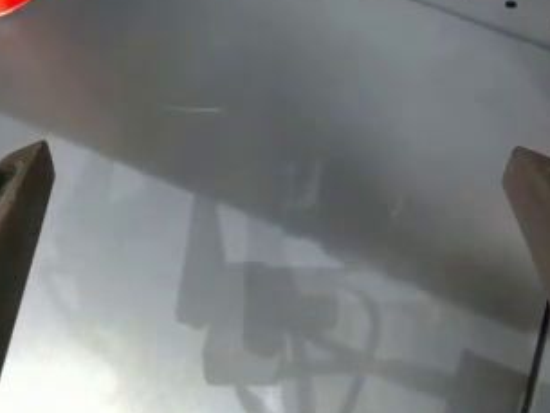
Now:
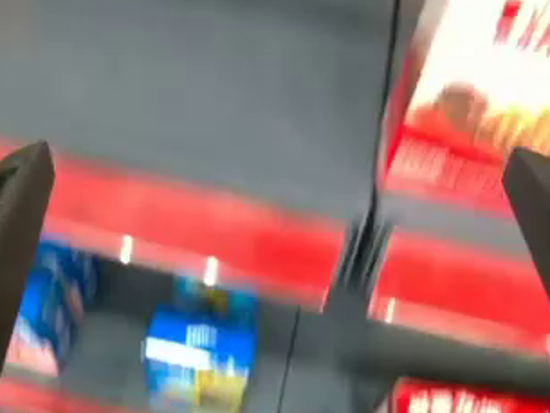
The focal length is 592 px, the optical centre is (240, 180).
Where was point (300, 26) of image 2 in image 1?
[407, 313]
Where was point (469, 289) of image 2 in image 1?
out of view
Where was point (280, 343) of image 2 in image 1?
out of view
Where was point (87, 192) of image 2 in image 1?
out of view
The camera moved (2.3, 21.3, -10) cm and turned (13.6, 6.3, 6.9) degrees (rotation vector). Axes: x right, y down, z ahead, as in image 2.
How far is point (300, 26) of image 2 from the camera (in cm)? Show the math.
Same point in image 1: (407, 313)
Lens distortion: small
Without the rotation = (407, 313) rotated by (-13.6, -6.3, -6.9) degrees = (373, 447)
Parallax in y = 447 - 26 = 421 px
Pixels from centre = 447 - 180 = 267 px
Depth = (focal length · move down - pixels from centre · move ahead) / parallax = (592 · 21.3 - 267 · (-10)) / 421 = (12609.6 - (-2670)) / 421 = 15279.6 / 421 = 36.3 cm
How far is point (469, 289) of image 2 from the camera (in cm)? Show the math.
Same point in image 1: out of view, so can't triangulate
Estimated depth ≈ 26.7 cm
